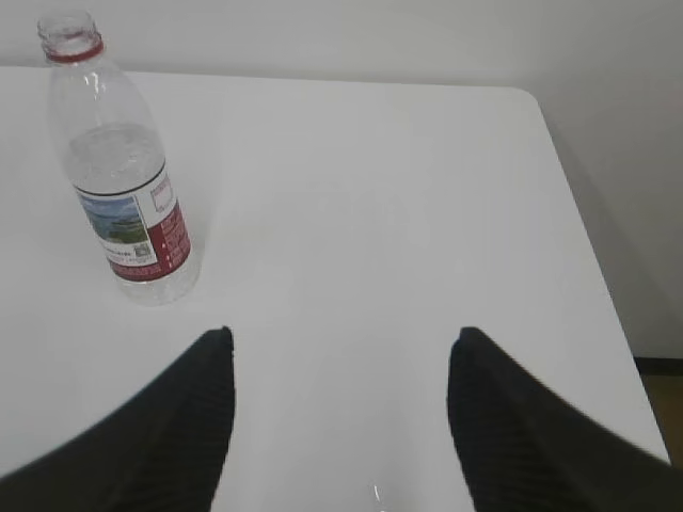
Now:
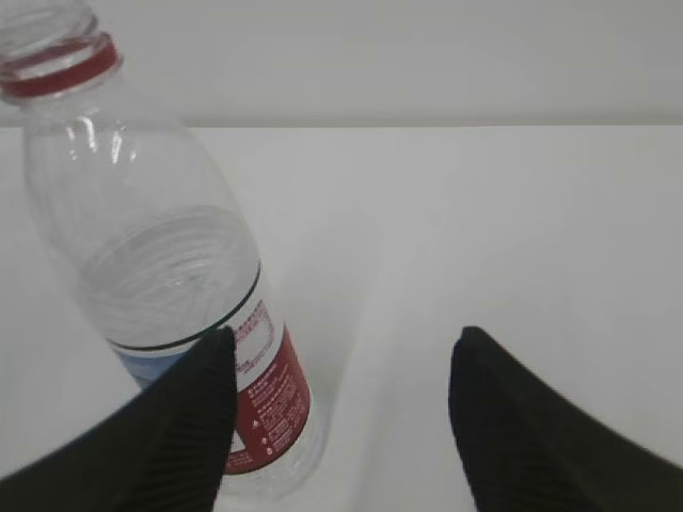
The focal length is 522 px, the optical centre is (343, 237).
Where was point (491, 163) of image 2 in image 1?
[300, 105]
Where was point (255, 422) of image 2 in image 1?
[163, 245]
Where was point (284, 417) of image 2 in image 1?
[178, 245]
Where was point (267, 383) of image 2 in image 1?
[170, 221]
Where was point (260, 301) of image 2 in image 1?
[166, 176]
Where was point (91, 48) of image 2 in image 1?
[93, 43]
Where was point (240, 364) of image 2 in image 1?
[158, 207]
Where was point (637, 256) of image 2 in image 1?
[380, 164]
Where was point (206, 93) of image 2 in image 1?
hidden
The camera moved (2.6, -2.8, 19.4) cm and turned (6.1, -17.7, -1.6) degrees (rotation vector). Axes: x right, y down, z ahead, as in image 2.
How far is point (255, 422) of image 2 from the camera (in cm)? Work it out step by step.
Match in image 1: (163, 245)
Lens distortion: small
Without the rotation = (163, 245) rotated by (-6.1, 17.7, 1.6) degrees = (330, 297)
Disparity in y = 297 - 422 = -125 px
Pixels from centre = 297 - 237 = 60 px
Depth = (focal length * move down - pixels from centre * move ahead) / disparity = (522 * (-2.8) - 60 * 19.4) / (-125) = (-1461.6 - 1164) / (-125) = -2625.6 / (-125) = 21.0 cm
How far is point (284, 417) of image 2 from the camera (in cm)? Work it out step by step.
Match in image 1: (178, 245)
Lens distortion: small
Without the rotation = (178, 245) rotated by (-6.1, 17.7, 1.6) degrees = (343, 297)
Disparity in y = 297 - 417 = -120 px
Pixels from centre = 297 - 237 = 60 px
Depth = (focal length * move down - pixels from centre * move ahead) / disparity = (522 * (-2.8) - 60 * 19.4) / (-120) = (-1461.6 - 1164) / (-120) = -2625.6 / (-120) = 21.9 cm
